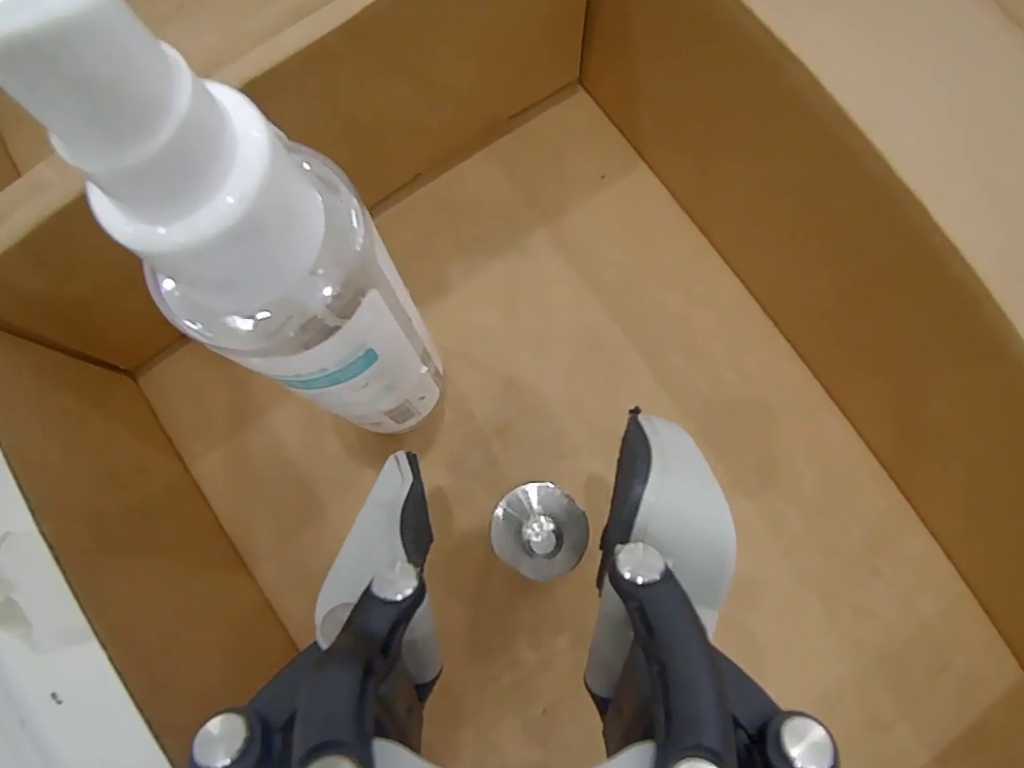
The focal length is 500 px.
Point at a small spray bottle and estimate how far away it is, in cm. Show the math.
Location: (266, 260)
Edges: (140, 256), (259, 111)
Span in pixels = √((259 − 140)² + (256 − 111)²) = 188 px
Physical span ≈ 2.5 cm
Distance = focal length × physical span ÷ span in pixels = 500 × 2.5 ÷ 188 = 6.6 cm
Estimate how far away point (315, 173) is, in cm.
7.8
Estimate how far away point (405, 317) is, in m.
0.115
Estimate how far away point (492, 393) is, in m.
0.173
